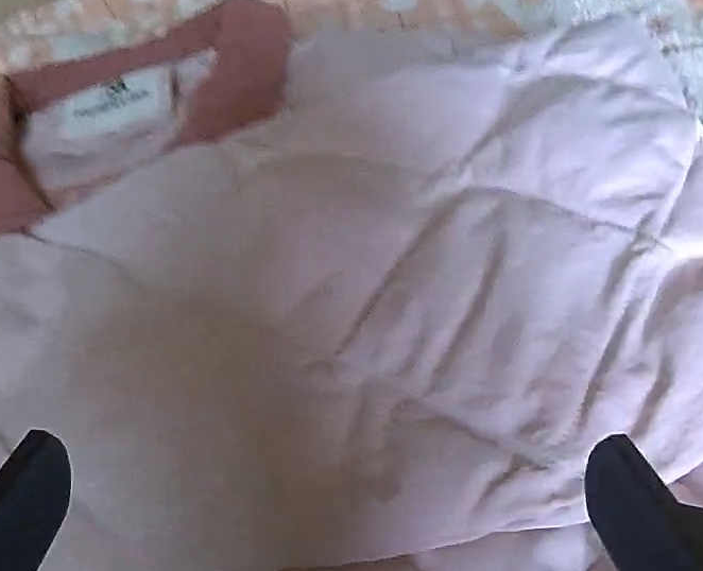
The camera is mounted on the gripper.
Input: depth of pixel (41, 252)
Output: Roughly 25.4 centimeters.
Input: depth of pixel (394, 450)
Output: Roughly 17.9 centimeters.
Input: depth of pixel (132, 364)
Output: Roughly 20.9 centimeters.
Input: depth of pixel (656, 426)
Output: Roughly 16.3 centimeters.
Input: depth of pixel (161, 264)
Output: Roughly 23.2 centimeters.
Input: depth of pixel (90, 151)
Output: Roughly 34.9 centimeters.
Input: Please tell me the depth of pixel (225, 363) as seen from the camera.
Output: It's 20.4 centimeters away.
